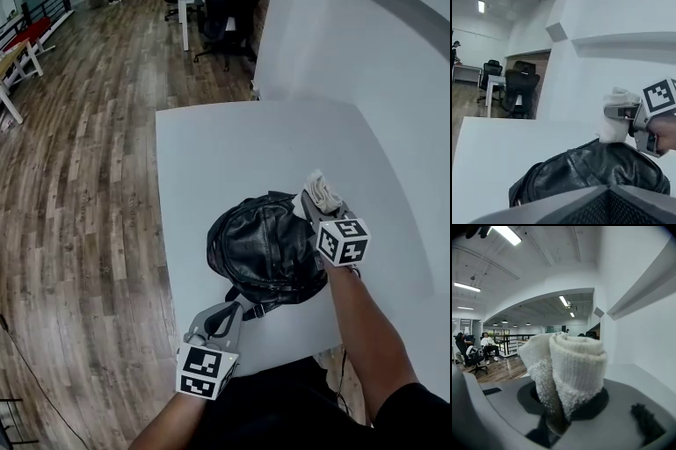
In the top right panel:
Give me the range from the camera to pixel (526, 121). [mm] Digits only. 821
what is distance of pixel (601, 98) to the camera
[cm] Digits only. 125.4
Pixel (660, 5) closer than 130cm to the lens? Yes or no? yes
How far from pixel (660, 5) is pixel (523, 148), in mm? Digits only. 1122
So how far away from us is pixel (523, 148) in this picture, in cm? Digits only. 52.9
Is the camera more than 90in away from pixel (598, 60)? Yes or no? no
